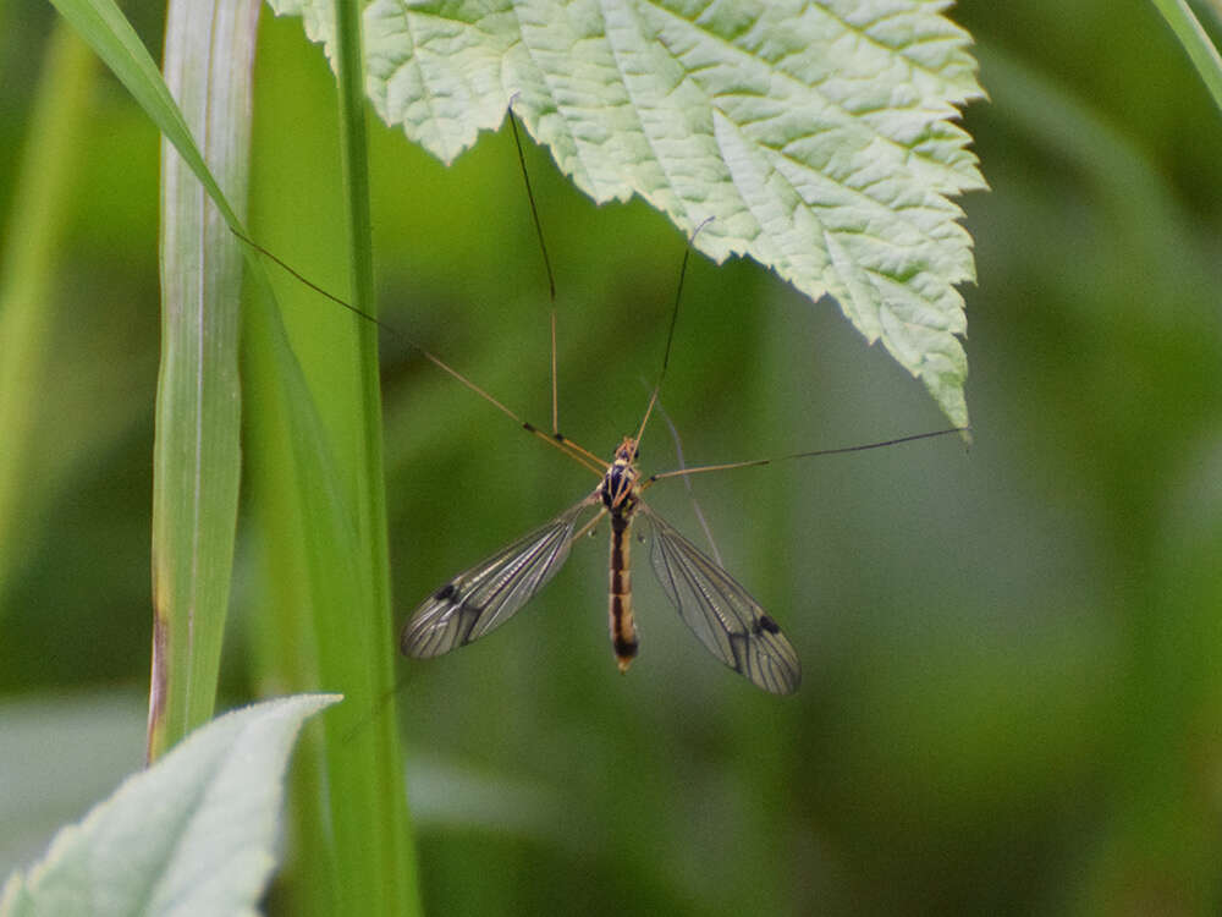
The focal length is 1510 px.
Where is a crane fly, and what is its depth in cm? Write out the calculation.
Location: (622, 508)
Edge pixels: (246, 239), (798, 679)
Apparent span = √((798 − 246)² + (679 − 239)²) = 706 px
Actual span ≈ 4.6 cm
Depth = focal length × actual span ÷ apparent span = 1510 × 4.6 ÷ 706 = 9.8 cm
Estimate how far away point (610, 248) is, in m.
0.106
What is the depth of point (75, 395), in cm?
11.1
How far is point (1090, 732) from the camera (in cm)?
10.8
